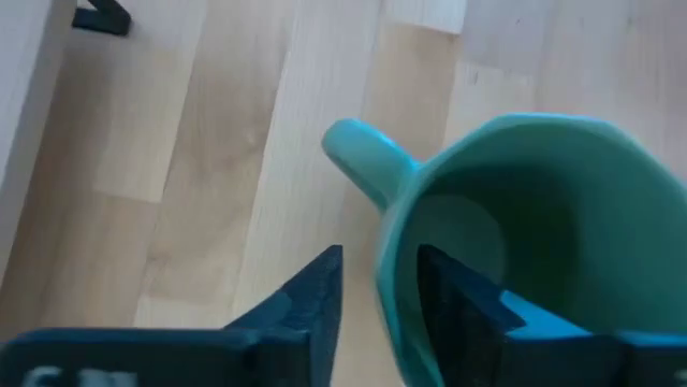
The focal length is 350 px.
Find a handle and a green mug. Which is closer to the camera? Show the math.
Handle: pixel (366, 155), depth ≈ 10.7 cm
Green mug: pixel (544, 200), depth ≈ 13.6 cm
Compare the depths: 10.7 < 13.6
Closer: handle
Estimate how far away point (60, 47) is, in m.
0.147
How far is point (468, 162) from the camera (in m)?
0.125
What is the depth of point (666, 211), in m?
0.096
